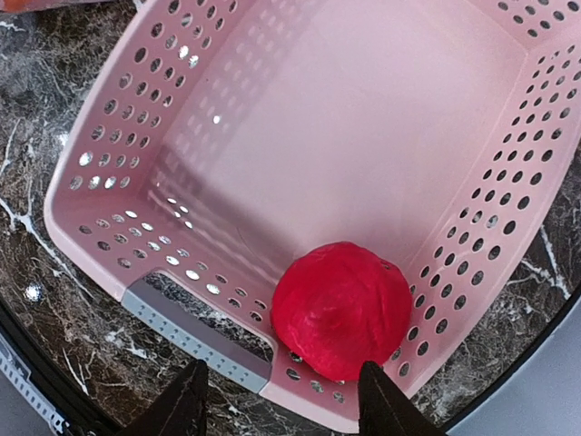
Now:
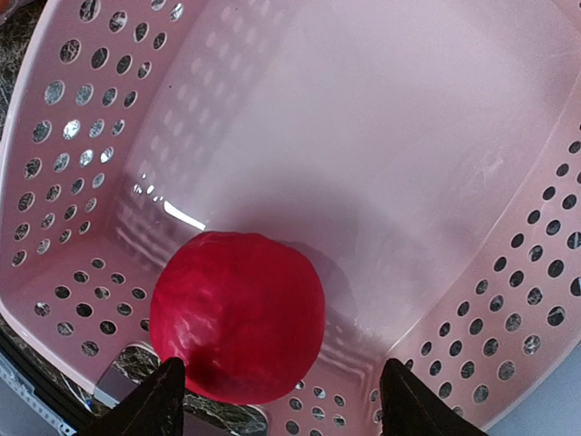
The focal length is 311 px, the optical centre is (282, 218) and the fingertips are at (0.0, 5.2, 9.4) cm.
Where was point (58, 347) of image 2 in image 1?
[97, 256]
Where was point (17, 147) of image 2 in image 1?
[108, 86]
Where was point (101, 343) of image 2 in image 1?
[132, 262]
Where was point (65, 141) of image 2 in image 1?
[134, 97]
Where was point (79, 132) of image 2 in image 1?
[144, 93]
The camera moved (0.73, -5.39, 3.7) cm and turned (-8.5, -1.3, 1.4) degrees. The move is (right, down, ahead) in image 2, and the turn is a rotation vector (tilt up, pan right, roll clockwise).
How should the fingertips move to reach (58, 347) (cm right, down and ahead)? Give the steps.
Same point in image 1: (97, 256)
Lens distortion: too large to triangulate
Depth ≈ 10.1 cm
Right of the camera ≈ -9.5 cm
Down from the camera ≈ 5.5 cm
From the fingertips = (right, down, depth) − fingertips = (-9.5, 5.5, 10.1) − (0.0, 5.2, 9.4) = (-9.5, 0.3, 0.7) cm
Would the fingertips close on that exact spot? no
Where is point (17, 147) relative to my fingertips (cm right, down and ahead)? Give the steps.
Same point in image 1: (108, 86)
Lens distortion: too large to triangulate
Depth ≈ 7.5 cm
Right of the camera ≈ -8.8 cm
Down from the camera ≈ -2.4 cm
From the fingertips = (right, down, depth) − fingertips = (-8.8, -2.4, 7.5) − (0.0, 5.2, 9.4) = (-8.8, -7.6, -1.9) cm
Would the fingertips close on that exact spot? no
